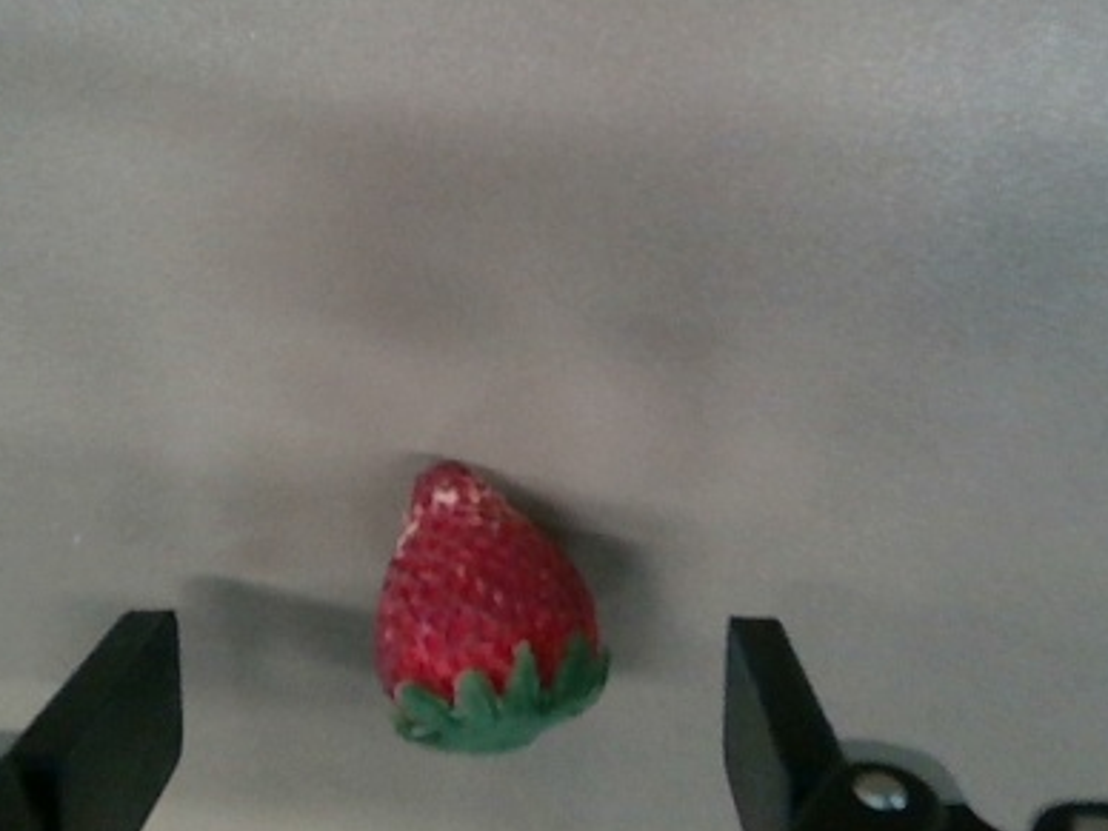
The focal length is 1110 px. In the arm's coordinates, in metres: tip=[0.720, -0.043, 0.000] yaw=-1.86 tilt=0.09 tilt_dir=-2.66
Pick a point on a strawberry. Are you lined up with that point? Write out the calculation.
Strawberry: pixel (486, 621)
Spot straight below the gripper: (462, 655)
Gap right in the picture: about 0.003 m
Gap up in the picture: about 0.017 m
Picture right, in the arm's axes = (cos(yaw), sin(yaw)) = (cos(-1.86), sin(-1.86)) = (-0.285, -0.958)
Picture up, in the arm's axes = (-sin(yaw), cos(yaw)) = (0.958, -0.285)
Move = gap right * picture right + gap up * picture up = 0.003 * (-0.285, -0.958) + 0.017 * (0.958, -0.285) = (0.015, -0.008) m
Target = tip + move = (0.720, -0.043) + (0.015, -0.008) = (0.735, -0.051) m
Length of the move = sqrt(0.015^2 + (-0.008)^2) = 0.017 m
Lined up (within 0.02 m)? 0.017 < 0.02, so yes
